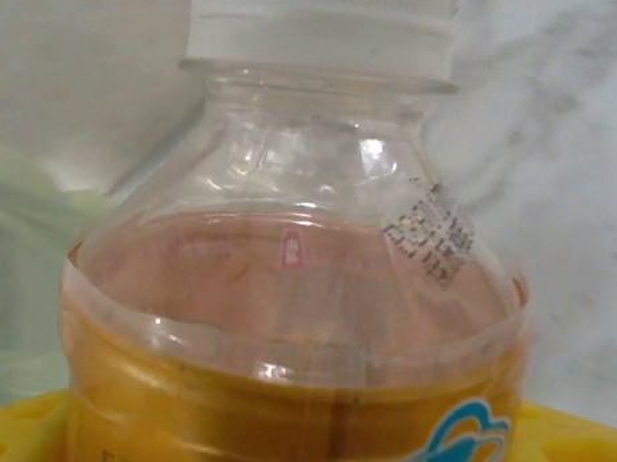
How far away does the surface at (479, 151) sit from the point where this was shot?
39.9 cm
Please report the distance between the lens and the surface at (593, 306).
33.9 cm
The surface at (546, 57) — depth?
39.2 cm
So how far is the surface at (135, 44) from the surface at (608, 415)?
47.2 cm
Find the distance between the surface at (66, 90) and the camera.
48.8 cm
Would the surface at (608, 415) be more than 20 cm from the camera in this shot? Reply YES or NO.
YES
